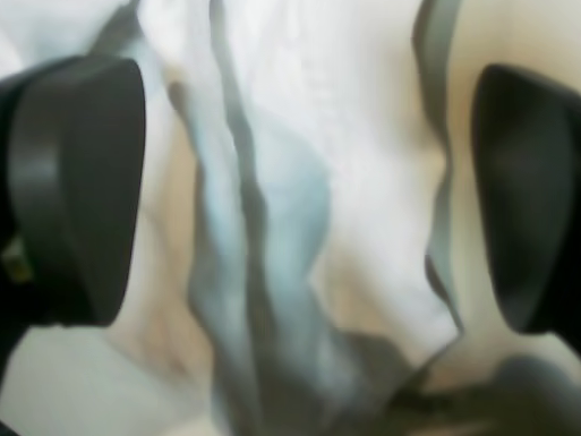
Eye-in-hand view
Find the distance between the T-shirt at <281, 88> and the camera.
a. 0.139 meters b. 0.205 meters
a
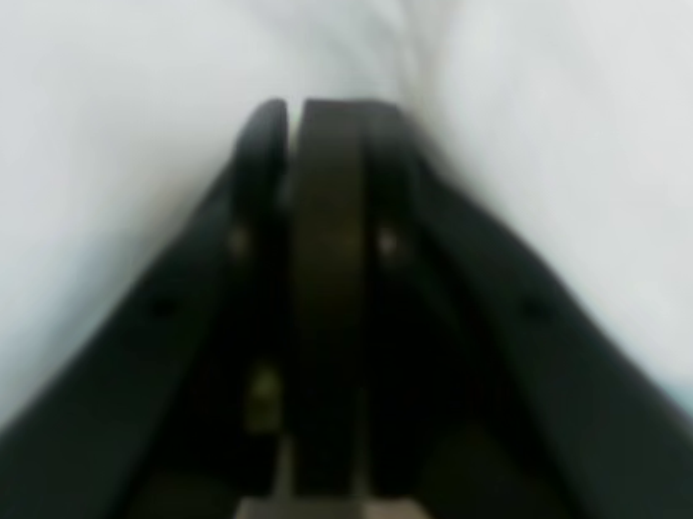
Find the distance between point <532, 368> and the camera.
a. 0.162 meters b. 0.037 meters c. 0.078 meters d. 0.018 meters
c
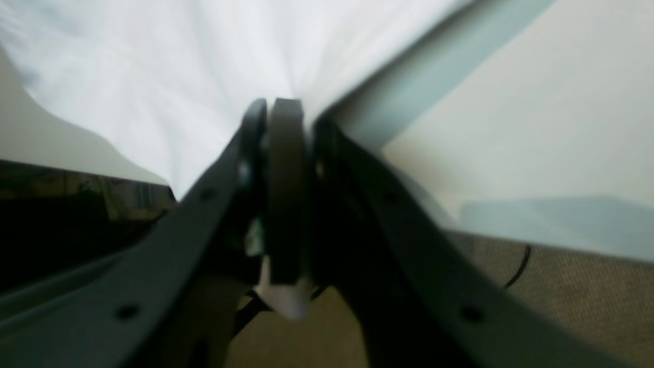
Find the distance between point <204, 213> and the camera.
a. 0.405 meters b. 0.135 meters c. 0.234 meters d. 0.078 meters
d
